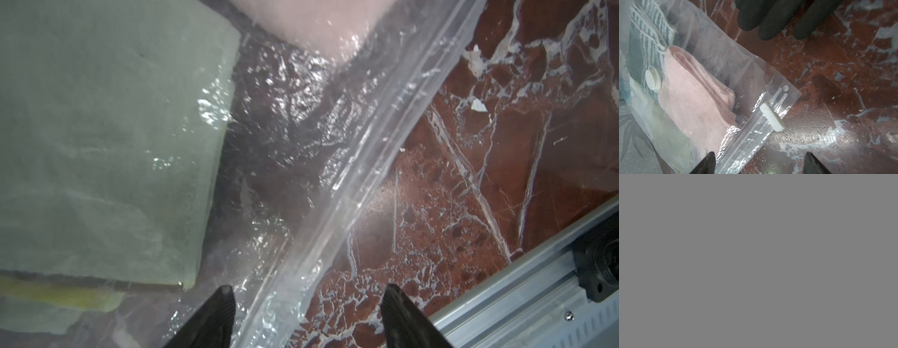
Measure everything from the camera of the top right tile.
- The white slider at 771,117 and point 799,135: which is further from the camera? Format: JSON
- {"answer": "point 799,135"}
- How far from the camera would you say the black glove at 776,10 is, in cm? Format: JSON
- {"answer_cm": 11.0}
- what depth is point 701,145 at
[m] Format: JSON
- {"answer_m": 0.219}
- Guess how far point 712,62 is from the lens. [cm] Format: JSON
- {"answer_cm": 20.4}
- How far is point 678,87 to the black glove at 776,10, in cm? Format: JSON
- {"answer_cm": 20.9}
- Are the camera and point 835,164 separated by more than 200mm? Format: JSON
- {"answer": false}
